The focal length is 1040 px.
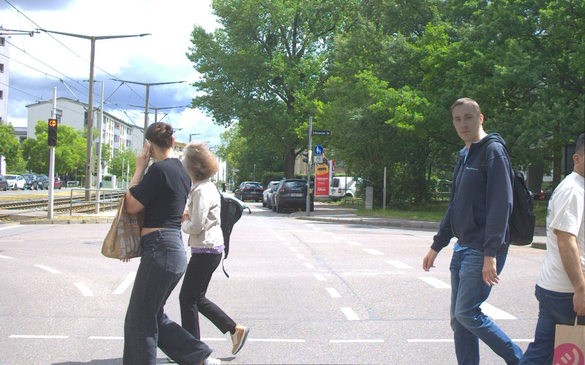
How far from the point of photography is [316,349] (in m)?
8.83

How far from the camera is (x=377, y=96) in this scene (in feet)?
158

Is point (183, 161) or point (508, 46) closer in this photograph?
point (183, 161)

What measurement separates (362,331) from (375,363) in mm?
1632

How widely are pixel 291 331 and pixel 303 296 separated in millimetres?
2830

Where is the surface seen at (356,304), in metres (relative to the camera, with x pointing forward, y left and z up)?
(11.98, -0.76, -1.43)

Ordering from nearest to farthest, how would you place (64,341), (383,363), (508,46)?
(383,363)
(64,341)
(508,46)

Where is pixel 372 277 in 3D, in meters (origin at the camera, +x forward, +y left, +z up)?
(15.16, -1.19, -1.42)

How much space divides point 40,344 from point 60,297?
10.6 feet

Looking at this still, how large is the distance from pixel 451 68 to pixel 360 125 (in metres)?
4.55

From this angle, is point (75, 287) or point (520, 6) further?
point (520, 6)

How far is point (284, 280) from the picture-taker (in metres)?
14.4

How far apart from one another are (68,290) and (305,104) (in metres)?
67.4

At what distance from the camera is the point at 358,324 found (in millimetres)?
10388

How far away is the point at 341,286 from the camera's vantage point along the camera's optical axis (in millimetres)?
13878

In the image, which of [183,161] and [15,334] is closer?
[183,161]

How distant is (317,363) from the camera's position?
8225 millimetres

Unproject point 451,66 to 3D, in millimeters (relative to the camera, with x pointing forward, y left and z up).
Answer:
(43119, -6655, 4634)

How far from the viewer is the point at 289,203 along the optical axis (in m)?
50.4

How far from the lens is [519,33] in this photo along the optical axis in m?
35.9

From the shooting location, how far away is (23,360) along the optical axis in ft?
26.7

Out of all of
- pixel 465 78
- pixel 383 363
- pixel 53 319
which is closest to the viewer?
pixel 383 363

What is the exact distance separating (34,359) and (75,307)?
299 centimetres
